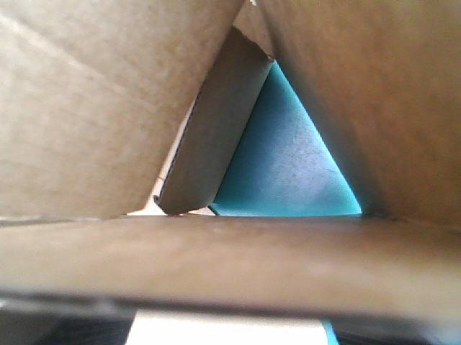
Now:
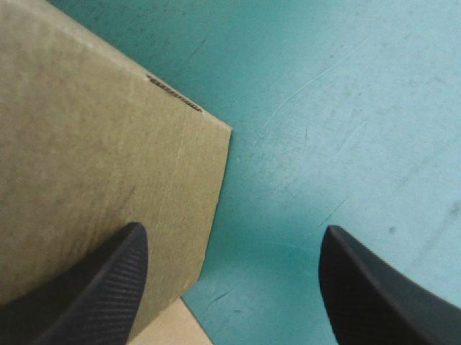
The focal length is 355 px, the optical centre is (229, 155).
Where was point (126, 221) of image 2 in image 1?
moved
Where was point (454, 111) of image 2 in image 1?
out of view
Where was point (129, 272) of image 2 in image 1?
on the gripper
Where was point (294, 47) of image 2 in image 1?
out of view
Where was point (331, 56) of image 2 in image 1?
out of view
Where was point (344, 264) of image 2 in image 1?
on the gripper
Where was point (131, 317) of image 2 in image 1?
on the gripper
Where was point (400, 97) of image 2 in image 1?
out of view
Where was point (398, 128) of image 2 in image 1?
out of view
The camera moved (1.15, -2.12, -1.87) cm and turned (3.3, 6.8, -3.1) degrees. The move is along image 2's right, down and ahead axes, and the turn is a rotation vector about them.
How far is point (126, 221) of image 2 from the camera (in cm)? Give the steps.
Match in image 1: it moved, so can't triangulate
Estimated depth ≈ 12.3 cm
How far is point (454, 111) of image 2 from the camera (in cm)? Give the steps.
Match in image 1: out of view, so can't triangulate
Estimated depth ≈ 21.6 cm
